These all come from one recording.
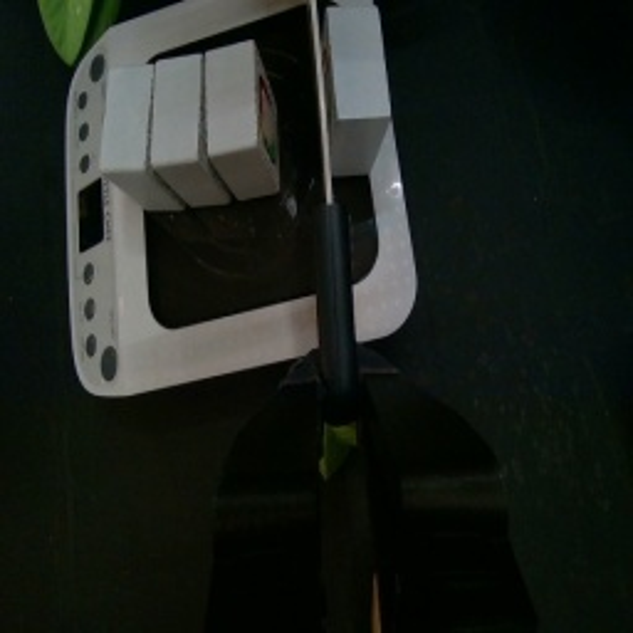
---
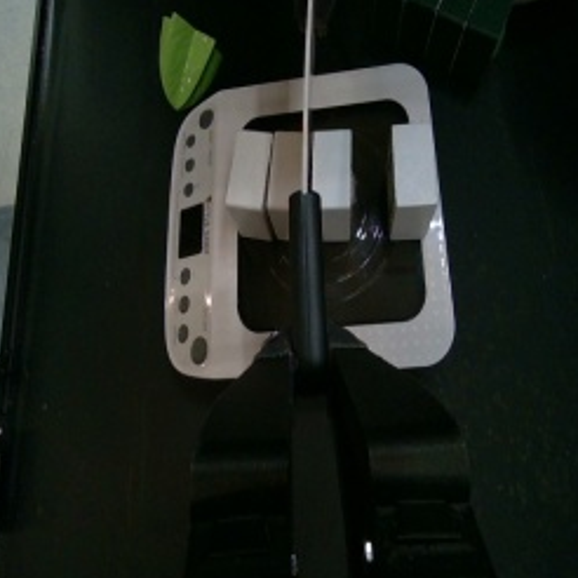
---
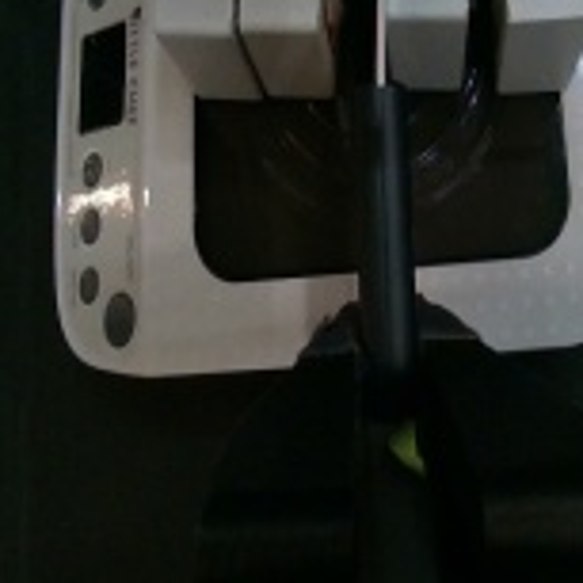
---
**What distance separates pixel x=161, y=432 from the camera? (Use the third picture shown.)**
Approximately 8.5 inches.

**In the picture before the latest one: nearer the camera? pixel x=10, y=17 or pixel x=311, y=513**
Pixel x=311, y=513, I think.

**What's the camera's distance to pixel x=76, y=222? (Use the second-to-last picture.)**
I'd estimate 12.0 inches.

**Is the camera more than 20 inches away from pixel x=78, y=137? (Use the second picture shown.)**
No

